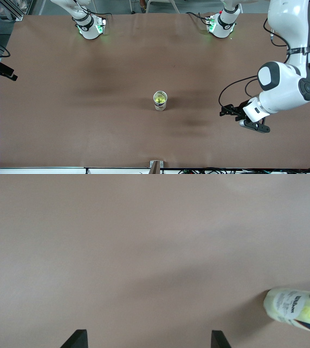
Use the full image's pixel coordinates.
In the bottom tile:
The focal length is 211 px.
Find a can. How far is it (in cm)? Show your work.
Position in the image: (300, 310)
Edges: (297, 326), (303, 291)
Apparent size = sqrt((303 - 297)^2 + (326 - 291)^2) = 36 px
Actual size: about 7.0 cm
Depth = focal length * actual size / apparent size = 211 * 7.0 / 36 = 41.0 cm
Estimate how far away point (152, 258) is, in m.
0.416
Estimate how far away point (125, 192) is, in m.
0.403
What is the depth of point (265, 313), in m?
0.484
